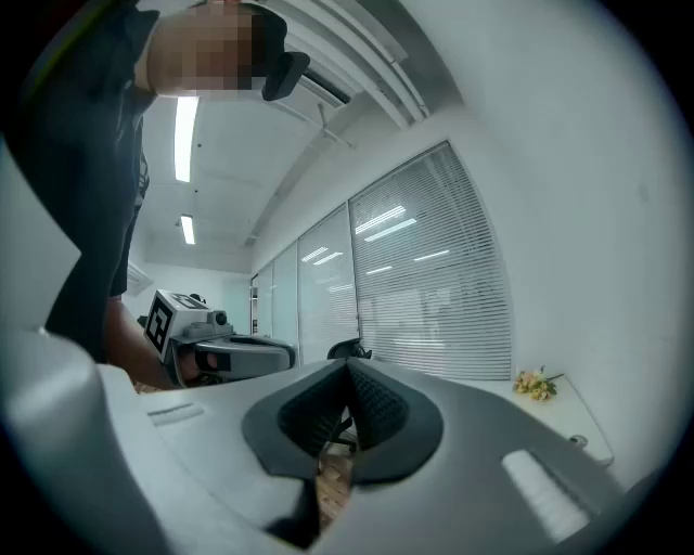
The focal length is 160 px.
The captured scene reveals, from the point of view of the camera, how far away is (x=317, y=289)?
6.617 feet

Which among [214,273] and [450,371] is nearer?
[450,371]

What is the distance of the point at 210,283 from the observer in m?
4.043

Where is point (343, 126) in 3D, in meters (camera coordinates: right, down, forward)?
(-0.060, -2.254, 1.958)

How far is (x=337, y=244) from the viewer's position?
1.829 meters

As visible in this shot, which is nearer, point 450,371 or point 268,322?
point 450,371

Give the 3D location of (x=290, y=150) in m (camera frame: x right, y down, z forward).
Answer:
(-0.905, -1.993, 2.143)

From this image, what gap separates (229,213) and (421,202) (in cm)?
410.4

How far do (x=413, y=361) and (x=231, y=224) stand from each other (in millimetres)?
4837

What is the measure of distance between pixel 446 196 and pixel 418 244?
0.414 metres

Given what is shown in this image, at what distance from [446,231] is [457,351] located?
79.4 cm

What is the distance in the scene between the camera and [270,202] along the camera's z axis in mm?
3392

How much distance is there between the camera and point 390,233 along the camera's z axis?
1.335m

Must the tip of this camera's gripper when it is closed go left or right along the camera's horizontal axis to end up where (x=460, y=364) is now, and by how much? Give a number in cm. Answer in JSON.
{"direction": "right", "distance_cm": 70.7}

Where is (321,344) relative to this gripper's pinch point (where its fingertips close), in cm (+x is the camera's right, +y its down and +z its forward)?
(-29.5, 75.2, 171.8)

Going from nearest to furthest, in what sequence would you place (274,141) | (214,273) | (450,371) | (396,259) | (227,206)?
(450,371) → (396,259) → (274,141) → (227,206) → (214,273)

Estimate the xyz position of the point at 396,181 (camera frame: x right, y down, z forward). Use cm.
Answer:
(44.9, -86.1, 134.2)

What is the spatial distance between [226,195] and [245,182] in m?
0.615

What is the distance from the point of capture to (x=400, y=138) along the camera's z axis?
1.324 m

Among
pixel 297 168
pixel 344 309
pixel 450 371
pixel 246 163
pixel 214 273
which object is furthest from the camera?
pixel 214 273

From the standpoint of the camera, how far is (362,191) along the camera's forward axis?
1.636 meters

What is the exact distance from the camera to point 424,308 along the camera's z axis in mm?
1058

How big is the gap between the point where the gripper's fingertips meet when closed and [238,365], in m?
0.101

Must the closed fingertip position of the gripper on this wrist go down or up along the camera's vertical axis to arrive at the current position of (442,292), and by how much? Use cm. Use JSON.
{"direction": "down", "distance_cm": 5.5}

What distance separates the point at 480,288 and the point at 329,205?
189.4 centimetres

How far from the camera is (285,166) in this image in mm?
2439

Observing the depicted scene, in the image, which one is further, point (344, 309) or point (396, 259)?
point (344, 309)
